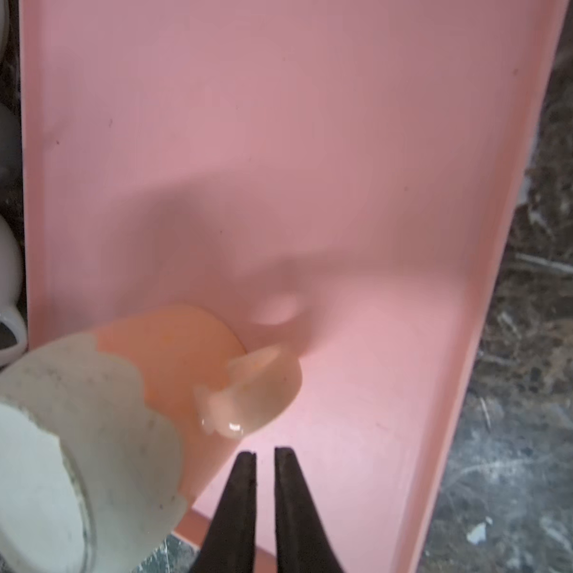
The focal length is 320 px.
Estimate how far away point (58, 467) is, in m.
0.096
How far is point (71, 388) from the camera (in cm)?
10.4
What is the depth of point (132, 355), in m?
0.121
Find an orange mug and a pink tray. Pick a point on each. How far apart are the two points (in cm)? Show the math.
Orange mug: pixel (108, 424), depth ~ 10.1 cm
Pink tray: pixel (277, 158), depth ~ 15.2 cm
Offset across the image ~ 11.2 cm
Depth offset = 15.2 - 10.1 = 5.1 cm
Total distance = sqrt(offset across the image**2 + depth offset**2) = sqrt(11.2**2 + 5.1**2) = 12.3 cm
